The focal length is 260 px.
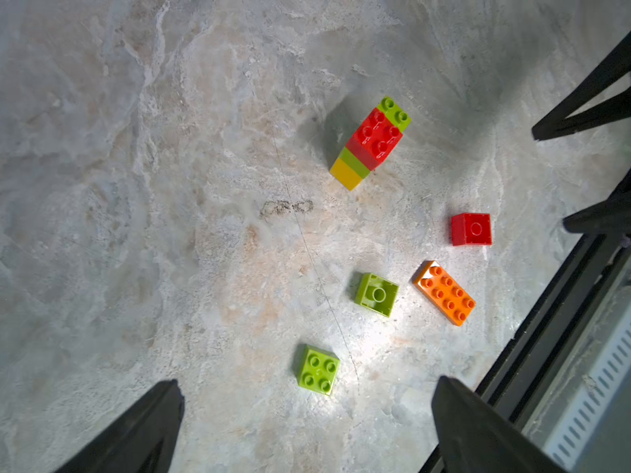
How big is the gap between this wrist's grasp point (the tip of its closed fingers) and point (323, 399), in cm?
19.6

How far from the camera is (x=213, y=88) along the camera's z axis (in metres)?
0.277

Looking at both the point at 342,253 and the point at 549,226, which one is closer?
the point at 342,253

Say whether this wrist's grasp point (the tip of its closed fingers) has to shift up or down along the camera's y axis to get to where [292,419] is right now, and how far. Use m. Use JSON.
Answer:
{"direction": "down", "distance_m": 0.115}

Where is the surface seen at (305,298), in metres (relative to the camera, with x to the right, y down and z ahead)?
(-0.011, 0.059, 0.270)

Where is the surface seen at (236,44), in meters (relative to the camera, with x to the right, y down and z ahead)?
(-0.086, -0.194, 0.286)

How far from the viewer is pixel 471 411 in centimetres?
7.6

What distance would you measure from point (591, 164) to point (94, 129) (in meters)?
0.577

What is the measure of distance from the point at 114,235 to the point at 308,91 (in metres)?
0.241

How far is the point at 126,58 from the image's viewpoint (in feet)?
0.865

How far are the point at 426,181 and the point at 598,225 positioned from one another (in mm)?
143

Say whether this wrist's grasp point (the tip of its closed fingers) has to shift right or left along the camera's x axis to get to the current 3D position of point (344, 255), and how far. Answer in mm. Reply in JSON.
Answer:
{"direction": "right", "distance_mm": 33}

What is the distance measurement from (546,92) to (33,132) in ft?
1.897

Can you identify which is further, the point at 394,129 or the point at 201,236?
the point at 201,236

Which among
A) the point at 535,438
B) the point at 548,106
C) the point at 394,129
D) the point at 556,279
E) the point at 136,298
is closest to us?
the point at 394,129

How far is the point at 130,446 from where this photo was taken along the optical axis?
66mm

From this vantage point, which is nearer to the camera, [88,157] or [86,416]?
[86,416]

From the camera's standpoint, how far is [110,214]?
9.62 inches

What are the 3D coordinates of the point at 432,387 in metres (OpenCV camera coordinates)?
(0.123, 0.150, 0.284)

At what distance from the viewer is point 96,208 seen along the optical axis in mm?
243

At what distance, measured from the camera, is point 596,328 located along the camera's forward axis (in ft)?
1.058

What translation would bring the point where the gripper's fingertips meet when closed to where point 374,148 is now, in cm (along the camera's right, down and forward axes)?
(5.1, -11.8, 12.3)

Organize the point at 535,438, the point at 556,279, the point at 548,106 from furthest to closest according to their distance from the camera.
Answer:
the point at 548,106 → the point at 556,279 → the point at 535,438

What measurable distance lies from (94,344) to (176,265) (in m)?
0.094

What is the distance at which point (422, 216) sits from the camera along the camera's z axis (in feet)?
0.997

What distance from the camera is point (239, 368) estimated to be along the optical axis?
0.251 metres

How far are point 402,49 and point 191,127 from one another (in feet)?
0.848
